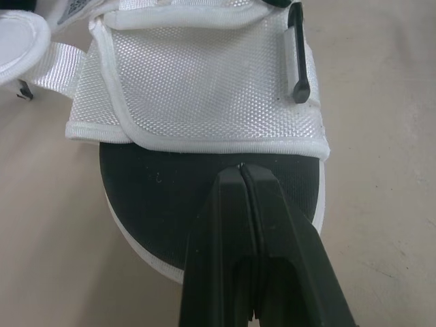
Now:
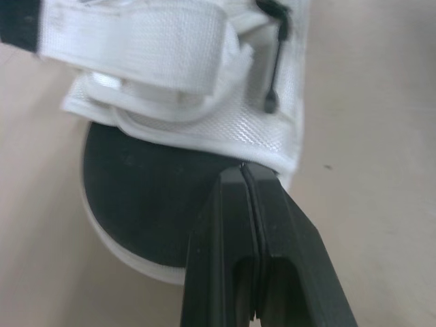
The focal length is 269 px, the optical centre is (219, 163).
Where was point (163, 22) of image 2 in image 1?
out of view
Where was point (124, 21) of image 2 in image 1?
out of view
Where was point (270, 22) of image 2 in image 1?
moved
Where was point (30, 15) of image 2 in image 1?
out of view
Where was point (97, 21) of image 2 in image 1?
out of view
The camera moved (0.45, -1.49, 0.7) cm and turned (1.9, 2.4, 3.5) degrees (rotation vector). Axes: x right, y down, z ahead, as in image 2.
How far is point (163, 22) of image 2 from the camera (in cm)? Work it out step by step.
Match in image 1: out of view, so can't triangulate
Depth: about 8.6 cm
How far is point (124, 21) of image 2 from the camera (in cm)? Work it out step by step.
Match in image 1: out of view, so can't triangulate
Depth: about 9.5 cm
